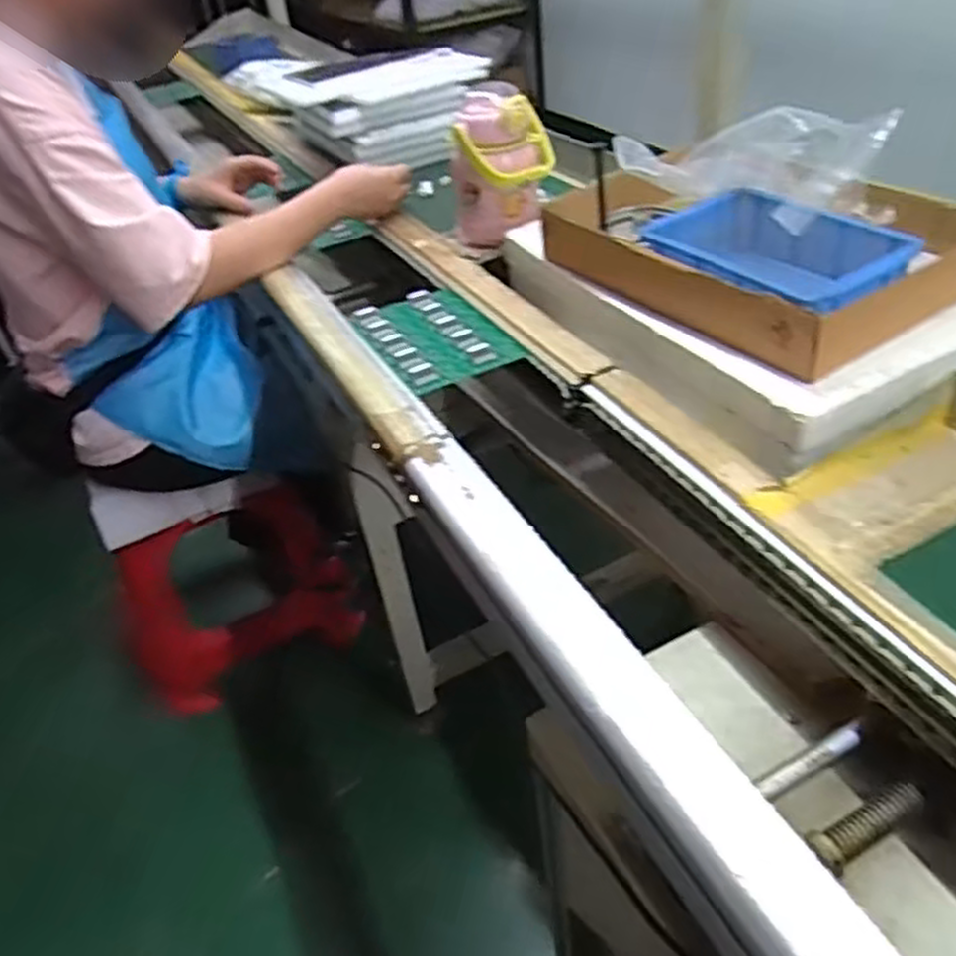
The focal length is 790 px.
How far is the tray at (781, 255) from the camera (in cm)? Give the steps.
Endpoints: (656, 217), (883, 287)
Physical size: about 20.3 cm
Apparent size = sqrt((883 - 656)^2 + (287 - 217)^2) = 238 px
Depth = focal length * physical size / apparent size = 790 * 20.3 / 238 = 67.4 cm
